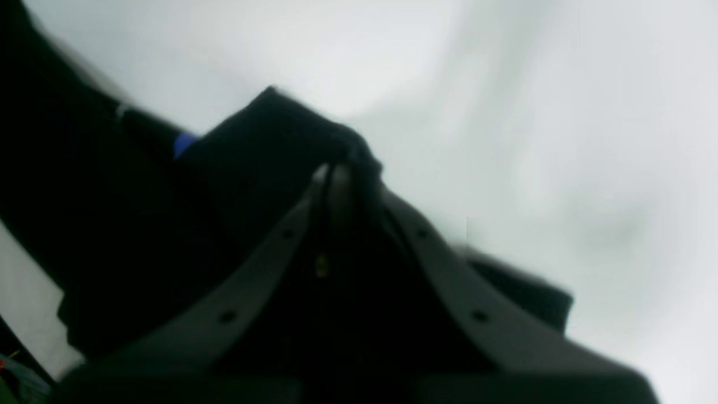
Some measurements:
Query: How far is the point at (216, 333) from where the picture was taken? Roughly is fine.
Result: The depth is 0.05 m.
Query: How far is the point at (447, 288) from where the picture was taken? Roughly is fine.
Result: The depth is 0.07 m.
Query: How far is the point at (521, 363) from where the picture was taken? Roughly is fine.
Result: The depth is 0.05 m.
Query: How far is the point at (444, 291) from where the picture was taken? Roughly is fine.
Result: The depth is 0.06 m.
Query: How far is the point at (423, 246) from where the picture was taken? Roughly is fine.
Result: The depth is 0.08 m.
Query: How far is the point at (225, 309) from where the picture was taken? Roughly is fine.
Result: The depth is 0.06 m.
